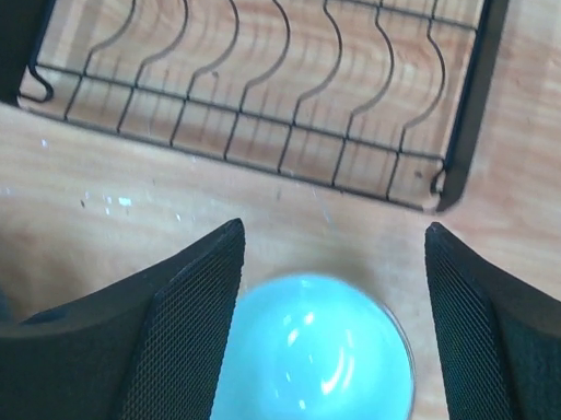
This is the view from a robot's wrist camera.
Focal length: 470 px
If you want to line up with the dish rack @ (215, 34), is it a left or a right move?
Should be left.
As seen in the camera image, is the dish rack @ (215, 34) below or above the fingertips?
In the camera image, the dish rack @ (215, 34) is above the fingertips.
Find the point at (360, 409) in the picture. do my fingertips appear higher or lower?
The fingertips are higher in the picture.
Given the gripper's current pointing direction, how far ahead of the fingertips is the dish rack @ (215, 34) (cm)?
20.4 centimetres or so.
